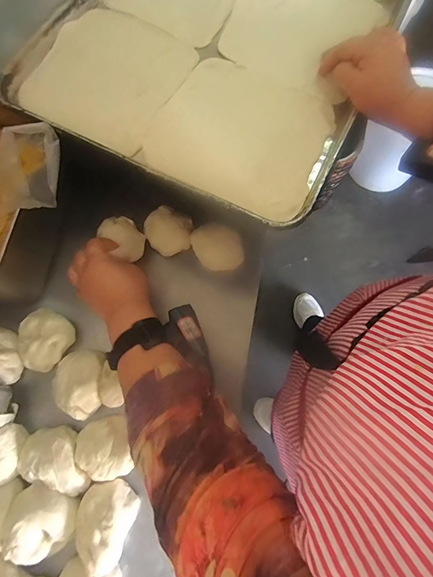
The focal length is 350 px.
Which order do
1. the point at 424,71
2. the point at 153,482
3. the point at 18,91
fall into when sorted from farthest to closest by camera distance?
1. the point at 424,71
2. the point at 18,91
3. the point at 153,482

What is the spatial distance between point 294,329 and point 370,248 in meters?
0.433

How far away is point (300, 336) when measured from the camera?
1255 mm

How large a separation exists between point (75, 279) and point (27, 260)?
85 millimetres

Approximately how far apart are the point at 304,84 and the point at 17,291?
1.499 feet

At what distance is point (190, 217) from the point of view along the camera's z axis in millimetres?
518

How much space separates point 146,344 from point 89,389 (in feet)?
0.434

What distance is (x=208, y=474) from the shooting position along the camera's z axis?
0.276 m

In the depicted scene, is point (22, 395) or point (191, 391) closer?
point (191, 391)

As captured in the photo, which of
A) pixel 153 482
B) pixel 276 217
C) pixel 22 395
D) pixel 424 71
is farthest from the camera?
pixel 424 71

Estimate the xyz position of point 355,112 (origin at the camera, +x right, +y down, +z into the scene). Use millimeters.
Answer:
(159, -202, 376)

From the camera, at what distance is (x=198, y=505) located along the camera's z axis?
0.259 metres

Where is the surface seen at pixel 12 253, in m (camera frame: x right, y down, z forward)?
(-0.262, -0.048, 0.443)

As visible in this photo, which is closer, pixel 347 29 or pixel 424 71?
pixel 347 29

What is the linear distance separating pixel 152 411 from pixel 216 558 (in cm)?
11.6

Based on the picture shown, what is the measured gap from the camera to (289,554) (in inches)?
8.31

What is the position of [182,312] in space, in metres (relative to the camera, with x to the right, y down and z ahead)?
(-0.040, 0.026, 0.413)

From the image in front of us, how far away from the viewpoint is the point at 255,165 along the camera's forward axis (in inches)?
15.15

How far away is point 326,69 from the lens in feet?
1.335

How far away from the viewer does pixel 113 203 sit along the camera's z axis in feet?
1.682

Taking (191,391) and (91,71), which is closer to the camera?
(191,391)

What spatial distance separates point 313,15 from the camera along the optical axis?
0.434 m

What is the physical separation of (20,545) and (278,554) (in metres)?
0.334
